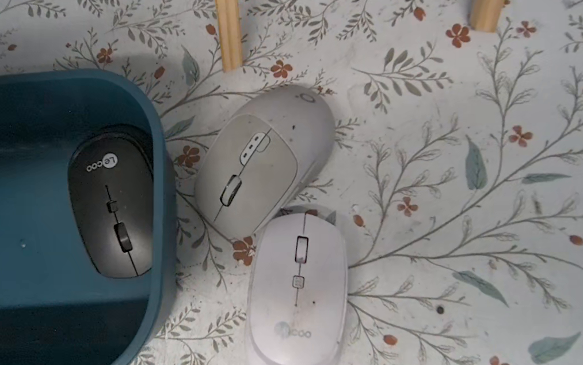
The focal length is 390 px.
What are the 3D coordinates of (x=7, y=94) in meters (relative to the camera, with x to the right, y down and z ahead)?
(-0.172, -0.049, 0.221)

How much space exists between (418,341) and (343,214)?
0.281 feet

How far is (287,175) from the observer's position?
0.233 metres

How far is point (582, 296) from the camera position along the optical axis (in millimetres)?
248

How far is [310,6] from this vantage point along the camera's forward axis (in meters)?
0.304

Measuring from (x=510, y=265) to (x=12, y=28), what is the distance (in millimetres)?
403

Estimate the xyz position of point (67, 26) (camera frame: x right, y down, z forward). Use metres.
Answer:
(-0.182, -0.116, 0.302)

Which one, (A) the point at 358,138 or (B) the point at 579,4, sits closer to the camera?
(A) the point at 358,138

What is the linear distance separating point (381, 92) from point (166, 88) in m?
0.158

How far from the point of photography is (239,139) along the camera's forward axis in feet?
0.787

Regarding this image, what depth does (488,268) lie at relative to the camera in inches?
9.97

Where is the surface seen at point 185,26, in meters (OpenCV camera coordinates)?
(-0.085, -0.112, 0.301)

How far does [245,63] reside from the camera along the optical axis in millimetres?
293

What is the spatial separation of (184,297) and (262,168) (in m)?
0.097

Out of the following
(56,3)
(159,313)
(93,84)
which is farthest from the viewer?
(56,3)

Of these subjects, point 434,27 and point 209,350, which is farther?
point 434,27

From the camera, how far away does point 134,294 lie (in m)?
0.247

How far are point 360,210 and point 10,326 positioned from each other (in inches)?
9.68

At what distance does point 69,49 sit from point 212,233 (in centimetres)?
18.2

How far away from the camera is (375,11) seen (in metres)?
0.302

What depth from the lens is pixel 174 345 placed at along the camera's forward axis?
24.1 cm

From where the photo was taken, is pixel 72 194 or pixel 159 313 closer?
pixel 159 313

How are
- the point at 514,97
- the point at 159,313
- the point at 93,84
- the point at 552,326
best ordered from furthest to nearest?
the point at 514,97
the point at 552,326
the point at 93,84
the point at 159,313
